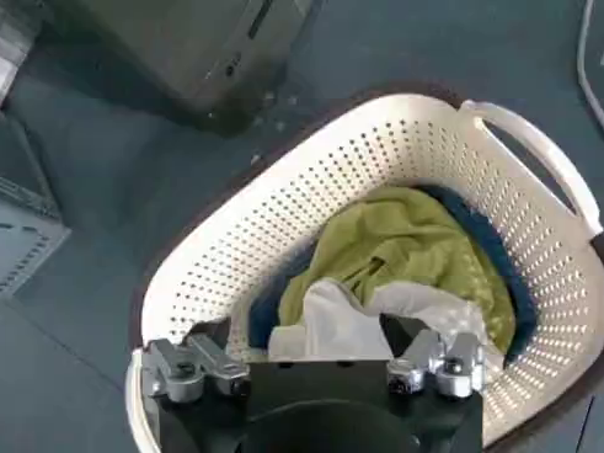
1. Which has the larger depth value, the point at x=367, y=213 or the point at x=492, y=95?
The point at x=492, y=95
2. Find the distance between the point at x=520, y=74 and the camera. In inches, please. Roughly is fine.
27 in
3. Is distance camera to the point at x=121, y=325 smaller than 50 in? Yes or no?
Yes
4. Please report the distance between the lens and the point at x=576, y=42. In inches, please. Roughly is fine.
26 in
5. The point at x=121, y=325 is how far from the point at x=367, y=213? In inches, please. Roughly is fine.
23 in
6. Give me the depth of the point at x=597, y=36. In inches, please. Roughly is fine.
26 in
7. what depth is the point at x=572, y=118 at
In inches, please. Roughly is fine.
25 in
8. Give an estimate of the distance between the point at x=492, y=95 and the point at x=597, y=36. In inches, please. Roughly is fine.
7 in
